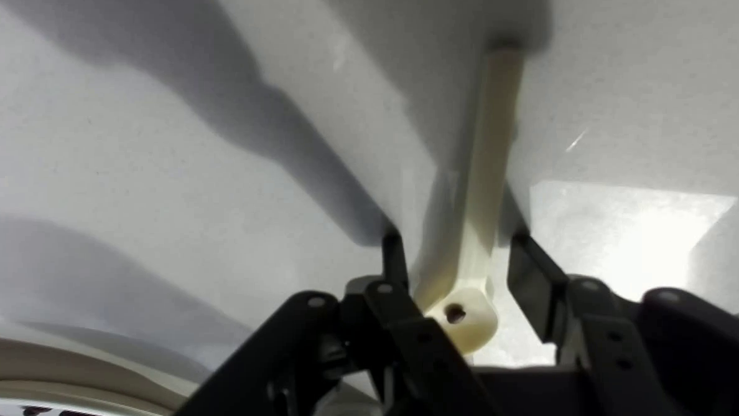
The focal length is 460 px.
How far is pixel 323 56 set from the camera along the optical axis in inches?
4.54

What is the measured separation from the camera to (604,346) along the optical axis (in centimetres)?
9.2

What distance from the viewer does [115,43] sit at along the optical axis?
0.114 meters

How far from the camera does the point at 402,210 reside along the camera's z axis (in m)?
0.154

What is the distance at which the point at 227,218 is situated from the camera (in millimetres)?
158

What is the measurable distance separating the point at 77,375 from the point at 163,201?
0.152 metres

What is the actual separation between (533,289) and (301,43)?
10.1 centimetres

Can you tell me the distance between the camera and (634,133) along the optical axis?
13.1 centimetres

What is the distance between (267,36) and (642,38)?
91 mm

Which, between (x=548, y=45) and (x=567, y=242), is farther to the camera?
(x=567, y=242)

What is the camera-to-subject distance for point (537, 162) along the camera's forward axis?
139 millimetres

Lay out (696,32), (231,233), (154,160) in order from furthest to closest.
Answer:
(231,233)
(154,160)
(696,32)

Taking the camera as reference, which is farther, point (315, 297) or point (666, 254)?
point (666, 254)

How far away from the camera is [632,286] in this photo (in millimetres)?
185

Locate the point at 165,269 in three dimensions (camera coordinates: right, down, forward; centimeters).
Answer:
(-8.0, 2.4, 18.0)

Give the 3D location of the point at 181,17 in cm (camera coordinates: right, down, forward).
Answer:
(-4.4, -4.5, 10.9)

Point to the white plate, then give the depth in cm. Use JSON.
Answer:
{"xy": [68, 392], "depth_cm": 23.8}

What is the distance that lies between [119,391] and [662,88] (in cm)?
28.3
